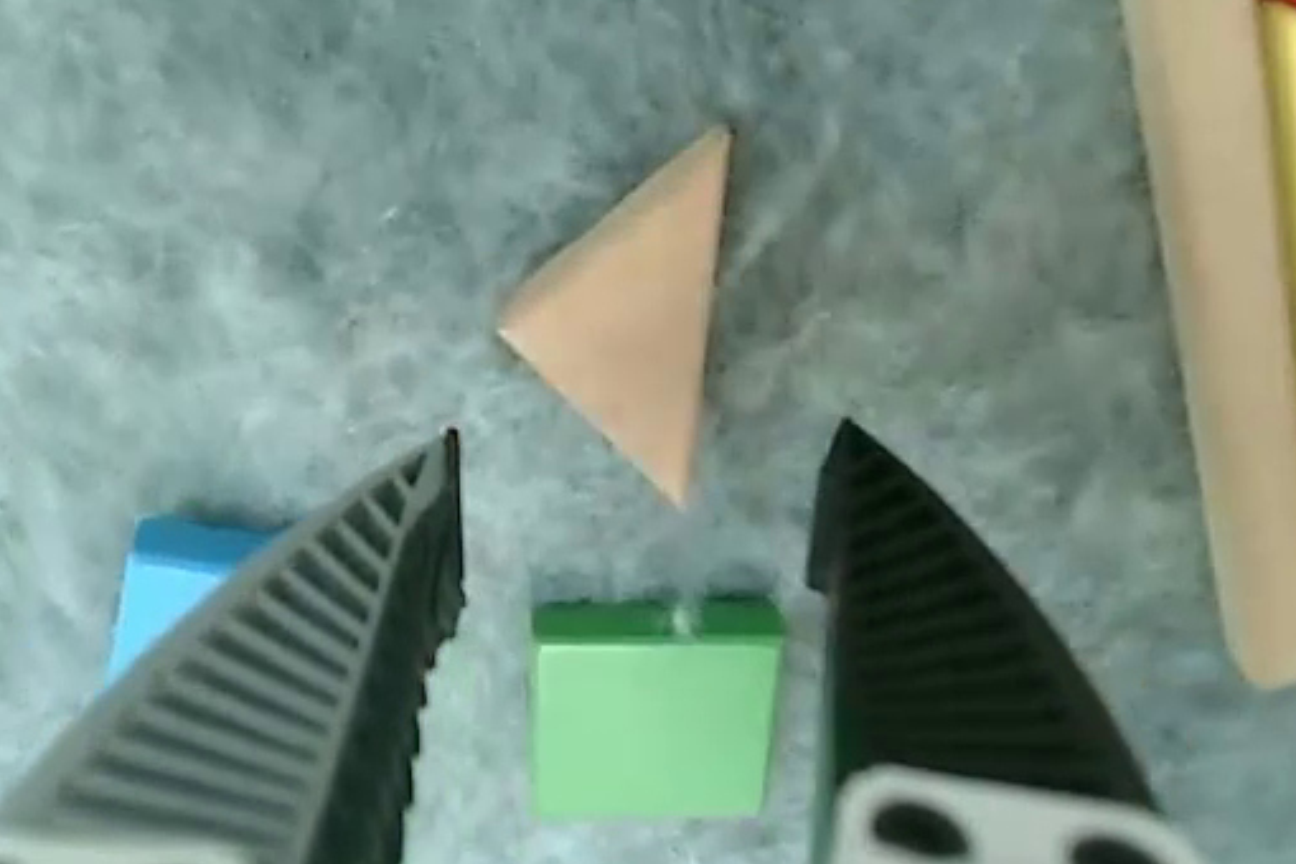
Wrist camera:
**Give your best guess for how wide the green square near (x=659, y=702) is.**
About 1.4 in

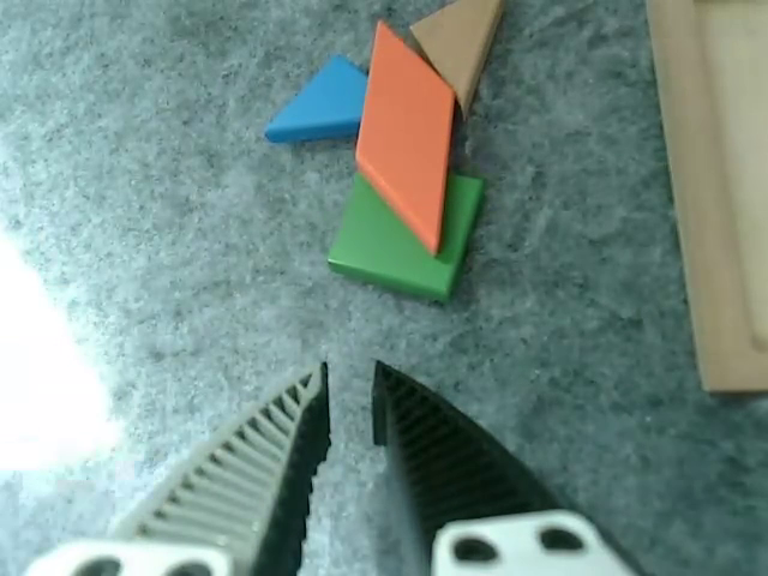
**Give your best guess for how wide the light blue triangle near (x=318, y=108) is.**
About 0.7 in

